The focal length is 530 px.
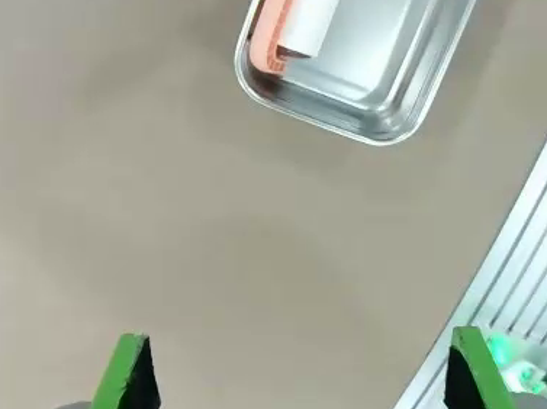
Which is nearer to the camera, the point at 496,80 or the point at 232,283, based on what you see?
the point at 496,80

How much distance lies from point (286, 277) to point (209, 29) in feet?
0.680

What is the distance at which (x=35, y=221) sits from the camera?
0.421 metres

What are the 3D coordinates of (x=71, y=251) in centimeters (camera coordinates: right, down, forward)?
(-17.4, 4.1, 43.0)

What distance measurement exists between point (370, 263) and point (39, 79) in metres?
0.305

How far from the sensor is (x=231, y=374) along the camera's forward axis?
0.475 m

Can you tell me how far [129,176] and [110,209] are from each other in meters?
0.034

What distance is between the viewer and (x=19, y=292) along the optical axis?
44.8cm

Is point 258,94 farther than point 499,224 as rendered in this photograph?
No

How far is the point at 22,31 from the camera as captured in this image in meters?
0.362

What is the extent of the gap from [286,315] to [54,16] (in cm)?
31.0

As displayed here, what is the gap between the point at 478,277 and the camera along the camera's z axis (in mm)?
596

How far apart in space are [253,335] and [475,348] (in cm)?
35.1

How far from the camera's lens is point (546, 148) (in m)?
0.538

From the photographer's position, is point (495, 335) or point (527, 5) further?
point (495, 335)

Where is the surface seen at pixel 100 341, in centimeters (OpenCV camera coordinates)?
(-16.2, 12.8, 46.5)

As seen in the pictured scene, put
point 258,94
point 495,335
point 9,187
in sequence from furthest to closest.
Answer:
point 495,335 → point 9,187 → point 258,94

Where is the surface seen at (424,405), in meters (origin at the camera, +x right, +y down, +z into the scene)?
(0.206, 0.278, 0.670)

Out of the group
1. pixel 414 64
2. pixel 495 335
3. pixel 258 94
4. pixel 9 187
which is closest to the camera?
pixel 258 94

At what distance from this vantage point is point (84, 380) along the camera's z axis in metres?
0.484

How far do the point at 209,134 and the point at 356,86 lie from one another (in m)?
0.114

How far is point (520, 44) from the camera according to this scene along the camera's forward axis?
1.174ft

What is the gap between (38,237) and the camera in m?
0.426
